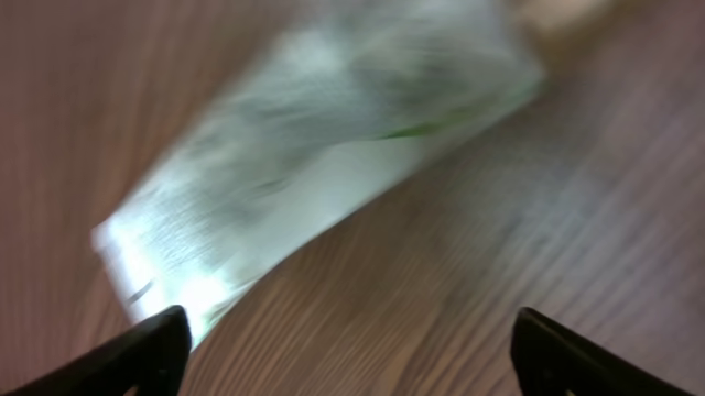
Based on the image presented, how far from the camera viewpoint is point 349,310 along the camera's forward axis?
0.176 m

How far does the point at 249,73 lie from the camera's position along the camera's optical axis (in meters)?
0.134

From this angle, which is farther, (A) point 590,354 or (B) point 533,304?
(B) point 533,304

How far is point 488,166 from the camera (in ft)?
0.450

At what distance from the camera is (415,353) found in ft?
0.598

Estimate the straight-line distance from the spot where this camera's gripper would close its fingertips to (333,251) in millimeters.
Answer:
69

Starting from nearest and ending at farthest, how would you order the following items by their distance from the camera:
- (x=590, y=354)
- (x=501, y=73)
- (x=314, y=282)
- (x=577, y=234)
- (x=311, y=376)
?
(x=590, y=354) < (x=501, y=73) < (x=577, y=234) < (x=314, y=282) < (x=311, y=376)

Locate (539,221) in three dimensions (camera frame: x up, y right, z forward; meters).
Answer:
(-0.010, 0.077, 0.144)

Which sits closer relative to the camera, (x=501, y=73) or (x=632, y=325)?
(x=501, y=73)

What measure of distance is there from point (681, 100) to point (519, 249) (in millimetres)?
74

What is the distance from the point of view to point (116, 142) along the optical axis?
153mm

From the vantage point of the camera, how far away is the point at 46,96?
14.8 cm

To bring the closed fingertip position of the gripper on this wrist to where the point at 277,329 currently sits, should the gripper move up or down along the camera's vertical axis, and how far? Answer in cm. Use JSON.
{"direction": "down", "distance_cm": 3.5}

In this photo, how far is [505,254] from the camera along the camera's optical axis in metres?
0.152

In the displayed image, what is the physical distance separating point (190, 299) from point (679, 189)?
0.222m

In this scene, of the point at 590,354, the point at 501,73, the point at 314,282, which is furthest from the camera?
the point at 314,282

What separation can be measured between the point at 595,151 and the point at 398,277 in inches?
3.66

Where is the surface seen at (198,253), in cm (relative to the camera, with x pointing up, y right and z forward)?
(-2.8, -7.4, 17.5)

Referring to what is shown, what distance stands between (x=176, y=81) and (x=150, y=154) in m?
0.036

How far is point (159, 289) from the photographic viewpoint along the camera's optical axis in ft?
0.614

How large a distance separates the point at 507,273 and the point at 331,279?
3.12 inches

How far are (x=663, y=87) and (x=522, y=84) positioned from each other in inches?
1.77

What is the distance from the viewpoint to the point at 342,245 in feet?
0.527

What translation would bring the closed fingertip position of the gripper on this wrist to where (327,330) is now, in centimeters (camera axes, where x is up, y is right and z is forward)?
(-3.4, -1.1, 8.9)

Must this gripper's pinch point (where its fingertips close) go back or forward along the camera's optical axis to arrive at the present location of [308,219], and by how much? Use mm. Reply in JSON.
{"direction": "forward", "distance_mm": 62}

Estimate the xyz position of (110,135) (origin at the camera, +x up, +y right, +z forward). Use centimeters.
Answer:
(2.6, -10.3, 15.2)

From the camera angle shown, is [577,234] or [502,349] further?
[502,349]
